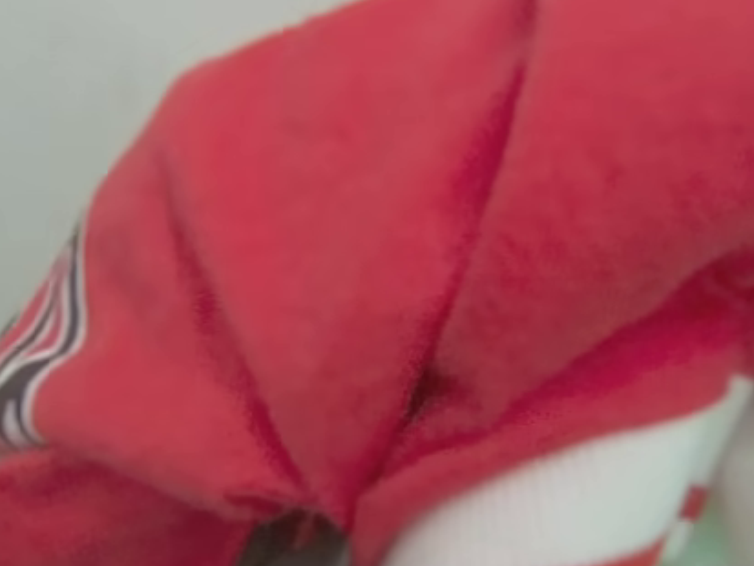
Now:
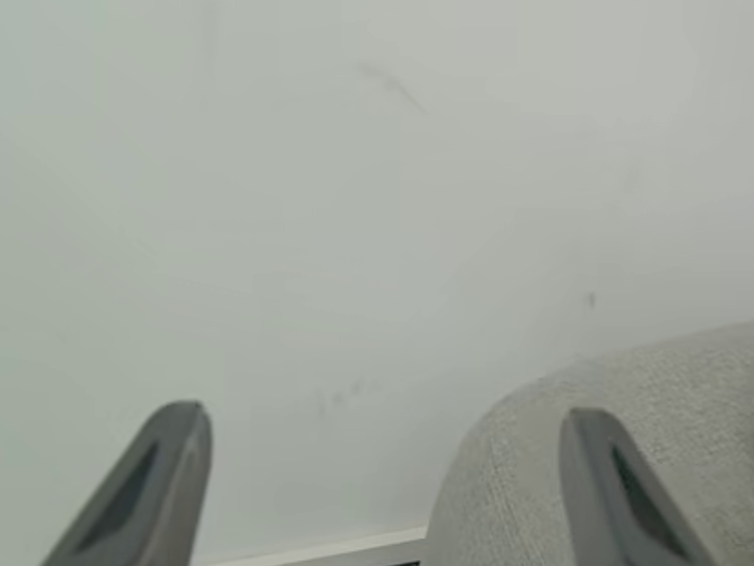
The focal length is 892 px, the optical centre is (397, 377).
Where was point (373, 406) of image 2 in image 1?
out of view
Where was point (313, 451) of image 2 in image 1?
out of view
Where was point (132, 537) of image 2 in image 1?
on the gripper
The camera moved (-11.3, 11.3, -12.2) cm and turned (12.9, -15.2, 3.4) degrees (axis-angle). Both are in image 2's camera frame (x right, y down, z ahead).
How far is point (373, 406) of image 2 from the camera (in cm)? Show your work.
Same point in image 1: out of view, so can't triangulate
Depth by eye ≈ 67.0 cm
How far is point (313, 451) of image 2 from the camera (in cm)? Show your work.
Same point in image 1: out of view, so can't triangulate
Depth by eye ≈ 68.2 cm
